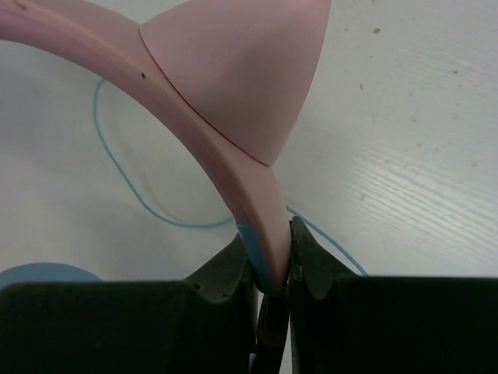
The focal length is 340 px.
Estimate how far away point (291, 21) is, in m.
0.080
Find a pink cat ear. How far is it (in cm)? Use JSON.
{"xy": [236, 48], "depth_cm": 7.8}
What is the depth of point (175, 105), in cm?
7.6
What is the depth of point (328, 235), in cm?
28.1
